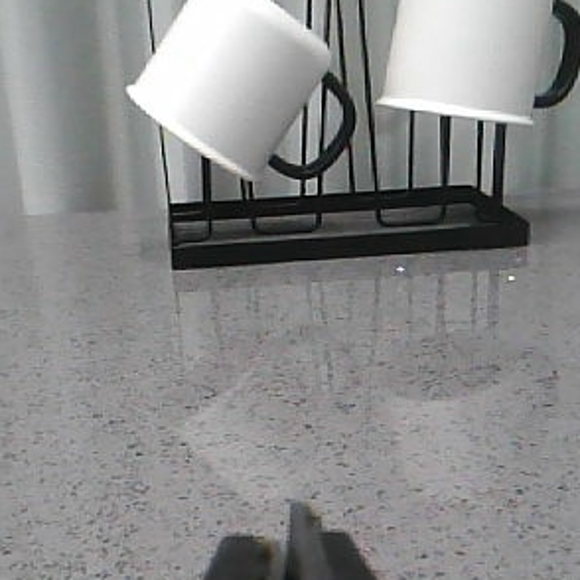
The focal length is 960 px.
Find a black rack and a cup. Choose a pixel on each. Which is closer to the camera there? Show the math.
Black rack: at (225, 225), depth ~ 69.4 cm
Cup: at (233, 72), depth ~ 52.5 cm
Compare the depths: 52.5 < 69.4
Closer to the camera: cup
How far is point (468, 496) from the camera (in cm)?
32.2
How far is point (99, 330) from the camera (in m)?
0.494
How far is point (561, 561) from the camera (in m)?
0.284
